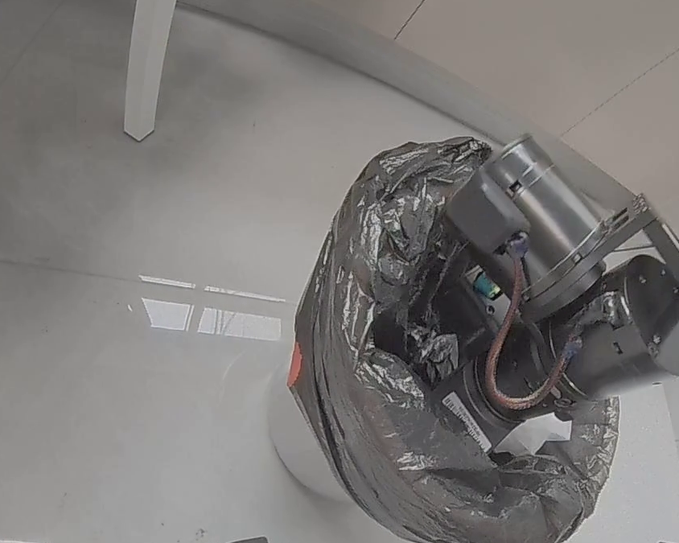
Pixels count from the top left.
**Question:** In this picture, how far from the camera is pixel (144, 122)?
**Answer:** 467 mm

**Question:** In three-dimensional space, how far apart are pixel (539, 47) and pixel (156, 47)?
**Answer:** 535 mm

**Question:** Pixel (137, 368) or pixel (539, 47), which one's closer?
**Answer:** pixel (137, 368)

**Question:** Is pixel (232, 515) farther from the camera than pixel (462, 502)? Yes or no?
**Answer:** yes

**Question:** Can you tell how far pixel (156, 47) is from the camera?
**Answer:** 386 mm

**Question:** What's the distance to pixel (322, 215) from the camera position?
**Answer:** 546 mm

